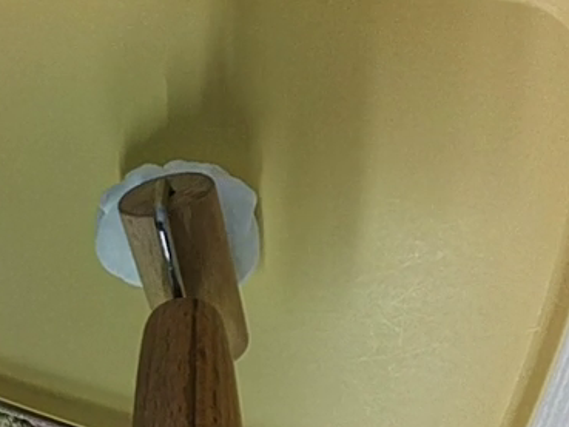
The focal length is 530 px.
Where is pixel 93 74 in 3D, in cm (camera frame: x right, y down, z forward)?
(-7.5, -5.7, 20.0)

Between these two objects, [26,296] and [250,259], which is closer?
[250,259]

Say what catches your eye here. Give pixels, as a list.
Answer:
- dough [238, 216]

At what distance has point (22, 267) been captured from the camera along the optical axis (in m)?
0.24

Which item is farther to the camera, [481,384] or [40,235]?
[40,235]

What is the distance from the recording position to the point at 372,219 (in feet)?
0.64

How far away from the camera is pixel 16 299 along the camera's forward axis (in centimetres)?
24.5

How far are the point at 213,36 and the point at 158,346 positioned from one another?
0.390 ft

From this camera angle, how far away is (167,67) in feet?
0.64

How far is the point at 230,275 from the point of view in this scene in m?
0.15

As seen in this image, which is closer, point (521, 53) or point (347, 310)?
point (521, 53)

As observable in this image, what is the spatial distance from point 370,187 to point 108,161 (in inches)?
4.16

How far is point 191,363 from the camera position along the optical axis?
0.11 metres

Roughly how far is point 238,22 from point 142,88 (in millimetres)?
46

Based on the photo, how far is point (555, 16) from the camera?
160 mm

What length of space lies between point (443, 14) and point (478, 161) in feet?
0.17

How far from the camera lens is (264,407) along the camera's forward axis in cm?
23.0

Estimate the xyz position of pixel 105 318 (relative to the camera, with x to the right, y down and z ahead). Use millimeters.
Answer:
(-83, 49, 235)
